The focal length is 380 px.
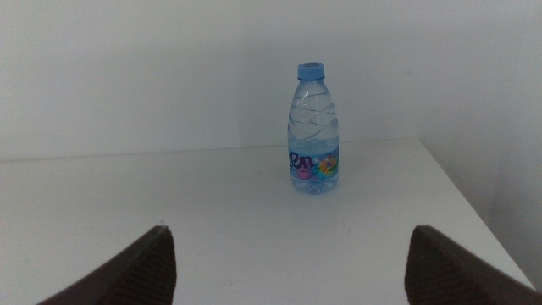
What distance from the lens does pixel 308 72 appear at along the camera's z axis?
1.491 feet

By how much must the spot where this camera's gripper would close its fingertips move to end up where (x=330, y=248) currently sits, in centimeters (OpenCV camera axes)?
(5.8, 7.3, 29.7)

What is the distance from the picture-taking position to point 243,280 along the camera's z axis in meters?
0.380

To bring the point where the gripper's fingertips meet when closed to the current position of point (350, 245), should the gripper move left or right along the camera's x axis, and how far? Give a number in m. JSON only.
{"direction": "right", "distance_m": 0.080}

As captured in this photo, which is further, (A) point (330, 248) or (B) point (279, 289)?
(A) point (330, 248)

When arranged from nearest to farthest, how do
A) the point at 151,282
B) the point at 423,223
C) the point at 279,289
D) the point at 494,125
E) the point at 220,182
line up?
1. the point at 151,282
2. the point at 279,289
3. the point at 423,223
4. the point at 220,182
5. the point at 494,125

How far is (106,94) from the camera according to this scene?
0.624 metres

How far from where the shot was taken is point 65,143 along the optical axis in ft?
2.186

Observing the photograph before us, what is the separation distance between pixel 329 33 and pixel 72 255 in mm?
449

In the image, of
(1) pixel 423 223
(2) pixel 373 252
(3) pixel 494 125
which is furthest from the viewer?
(3) pixel 494 125

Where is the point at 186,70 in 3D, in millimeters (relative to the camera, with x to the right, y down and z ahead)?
(-132, -128, 603)

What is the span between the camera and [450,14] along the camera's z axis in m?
0.561

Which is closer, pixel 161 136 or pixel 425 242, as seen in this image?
pixel 425 242

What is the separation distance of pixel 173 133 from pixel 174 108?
0.047 meters

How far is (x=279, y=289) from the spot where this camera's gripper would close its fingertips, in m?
0.267

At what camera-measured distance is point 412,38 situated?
22.70 inches

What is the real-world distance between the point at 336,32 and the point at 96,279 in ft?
1.801

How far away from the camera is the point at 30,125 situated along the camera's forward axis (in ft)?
2.135

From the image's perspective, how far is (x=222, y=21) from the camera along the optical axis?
0.568 m

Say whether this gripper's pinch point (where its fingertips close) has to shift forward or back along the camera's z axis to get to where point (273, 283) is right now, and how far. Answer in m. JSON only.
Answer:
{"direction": "forward", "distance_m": 0.255}

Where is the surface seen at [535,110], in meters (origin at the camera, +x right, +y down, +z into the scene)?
(0.379, -0.060, 0.550)

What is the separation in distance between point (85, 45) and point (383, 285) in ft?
1.748

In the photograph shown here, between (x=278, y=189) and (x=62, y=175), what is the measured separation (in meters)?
0.349

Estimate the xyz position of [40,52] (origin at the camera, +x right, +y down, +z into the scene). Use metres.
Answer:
(-0.356, -0.154, 0.593)

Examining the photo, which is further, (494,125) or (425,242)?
(494,125)

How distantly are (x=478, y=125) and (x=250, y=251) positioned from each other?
0.446 m

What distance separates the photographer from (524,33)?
567 millimetres
